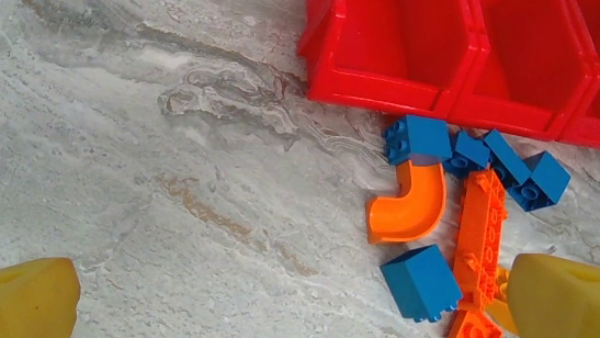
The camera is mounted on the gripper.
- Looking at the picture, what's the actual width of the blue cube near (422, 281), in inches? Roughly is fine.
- 2 in
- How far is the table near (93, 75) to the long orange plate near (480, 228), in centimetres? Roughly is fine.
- 30 cm
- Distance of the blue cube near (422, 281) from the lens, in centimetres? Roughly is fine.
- 28 cm
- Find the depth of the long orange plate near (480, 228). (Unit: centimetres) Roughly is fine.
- 32 cm
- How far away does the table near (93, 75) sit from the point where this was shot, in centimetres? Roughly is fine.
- 30 cm
